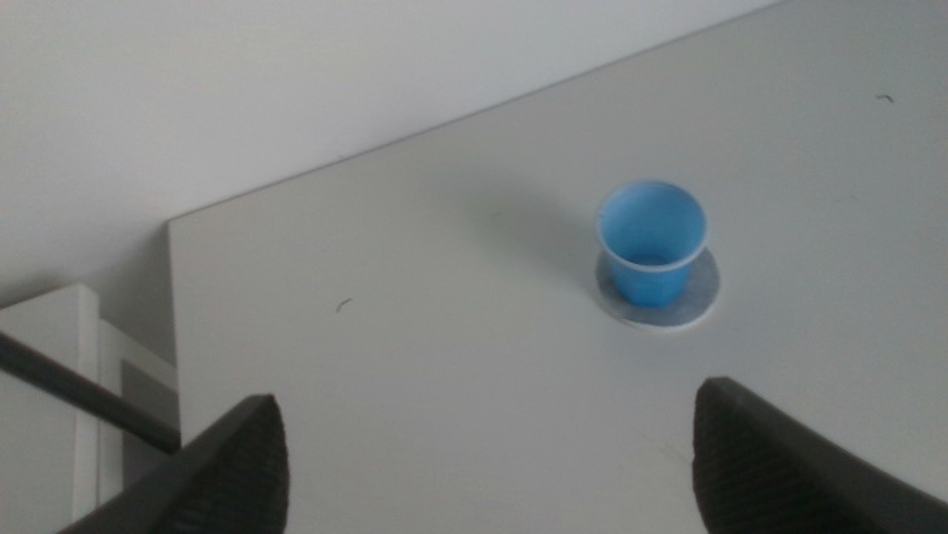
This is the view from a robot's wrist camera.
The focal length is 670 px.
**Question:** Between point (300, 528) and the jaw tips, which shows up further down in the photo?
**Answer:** Point (300, 528).

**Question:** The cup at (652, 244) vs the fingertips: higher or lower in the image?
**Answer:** Higher.

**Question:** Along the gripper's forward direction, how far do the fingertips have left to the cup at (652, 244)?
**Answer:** 36.4 centimeters.

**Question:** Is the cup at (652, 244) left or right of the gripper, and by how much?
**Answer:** Right: 12.7 centimeters.

